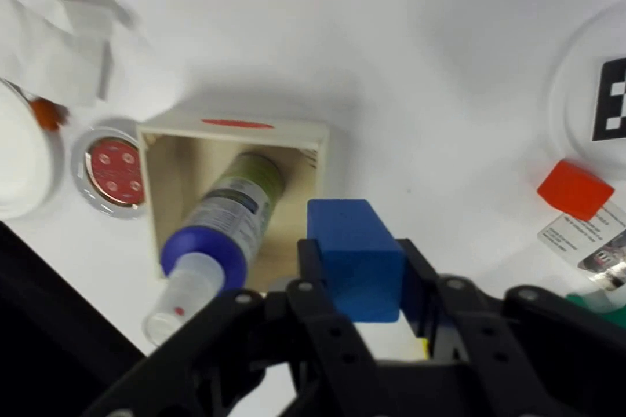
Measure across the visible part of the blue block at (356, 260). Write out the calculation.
True size ≈ 2.9 cm
Opposite edges: (322, 260), (404, 261)
Size in the image = √((404 - 322)² + (261 - 260)²) = 82 px
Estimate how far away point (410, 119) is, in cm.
32.5
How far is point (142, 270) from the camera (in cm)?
44.4
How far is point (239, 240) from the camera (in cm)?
25.5
